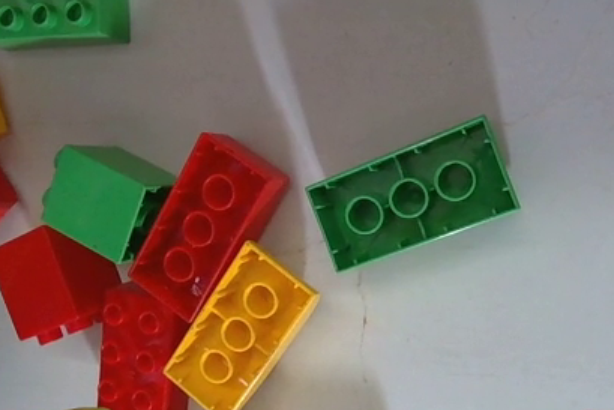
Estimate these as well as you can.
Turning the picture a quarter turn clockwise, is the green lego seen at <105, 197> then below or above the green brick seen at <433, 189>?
above

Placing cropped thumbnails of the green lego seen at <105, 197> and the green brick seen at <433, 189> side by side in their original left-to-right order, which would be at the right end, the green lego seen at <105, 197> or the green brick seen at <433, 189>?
the green brick

